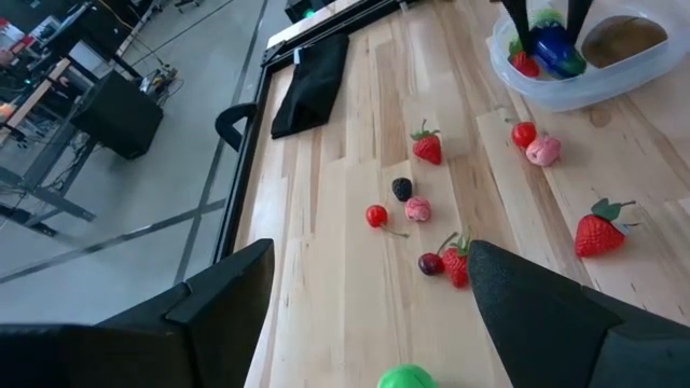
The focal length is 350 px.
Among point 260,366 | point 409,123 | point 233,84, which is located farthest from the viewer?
point 233,84

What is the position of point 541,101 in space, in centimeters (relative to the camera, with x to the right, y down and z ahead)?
(21.5, -10.6, 38.4)

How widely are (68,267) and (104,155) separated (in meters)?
1.488

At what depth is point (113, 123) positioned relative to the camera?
298.7cm

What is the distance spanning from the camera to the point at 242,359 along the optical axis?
0.080 metres

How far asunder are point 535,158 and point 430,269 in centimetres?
15.0

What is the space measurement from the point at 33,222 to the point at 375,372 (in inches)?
153.73

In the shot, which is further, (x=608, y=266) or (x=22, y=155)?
(x=22, y=155)

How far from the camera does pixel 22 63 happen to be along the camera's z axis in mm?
3020

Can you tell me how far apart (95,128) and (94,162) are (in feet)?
3.302

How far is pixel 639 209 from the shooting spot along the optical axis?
0.284 metres

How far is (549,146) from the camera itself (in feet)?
1.093

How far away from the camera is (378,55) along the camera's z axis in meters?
0.599

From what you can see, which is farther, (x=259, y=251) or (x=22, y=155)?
(x=22, y=155)

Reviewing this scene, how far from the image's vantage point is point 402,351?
0.315 meters

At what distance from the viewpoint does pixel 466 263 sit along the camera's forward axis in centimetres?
31.0

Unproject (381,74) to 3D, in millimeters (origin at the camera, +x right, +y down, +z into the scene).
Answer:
(54, -198, 563)
